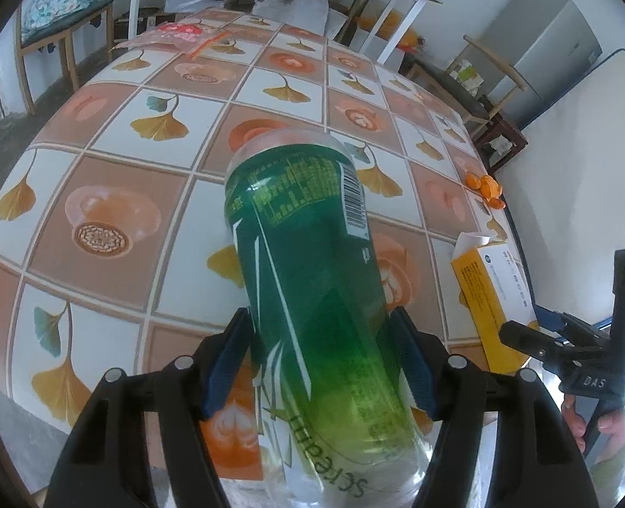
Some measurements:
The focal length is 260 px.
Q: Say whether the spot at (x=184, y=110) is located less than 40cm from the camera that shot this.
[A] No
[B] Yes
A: B
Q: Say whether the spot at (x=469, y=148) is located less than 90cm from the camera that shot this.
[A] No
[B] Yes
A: B
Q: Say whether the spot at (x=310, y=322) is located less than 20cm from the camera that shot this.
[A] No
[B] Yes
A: B
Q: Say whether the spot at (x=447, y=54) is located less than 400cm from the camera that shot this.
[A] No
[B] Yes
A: B
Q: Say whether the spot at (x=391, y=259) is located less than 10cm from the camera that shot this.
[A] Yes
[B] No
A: B
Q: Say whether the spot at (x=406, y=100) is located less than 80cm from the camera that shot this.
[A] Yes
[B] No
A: A
